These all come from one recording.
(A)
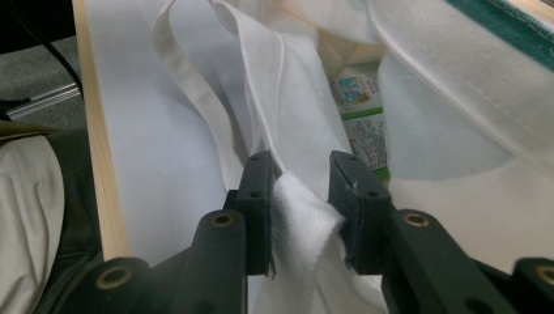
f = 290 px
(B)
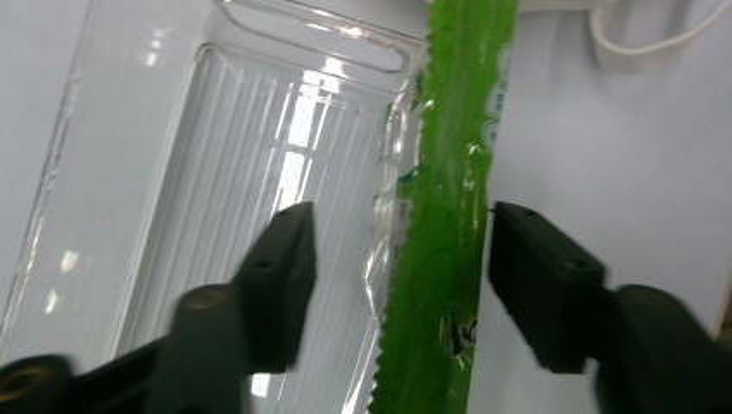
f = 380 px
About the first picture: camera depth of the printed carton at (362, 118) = 9.1 inches
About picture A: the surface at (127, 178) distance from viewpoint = 9.6 inches
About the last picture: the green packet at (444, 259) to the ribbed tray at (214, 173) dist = 6.7 inches
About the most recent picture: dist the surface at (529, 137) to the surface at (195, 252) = 8.2 inches
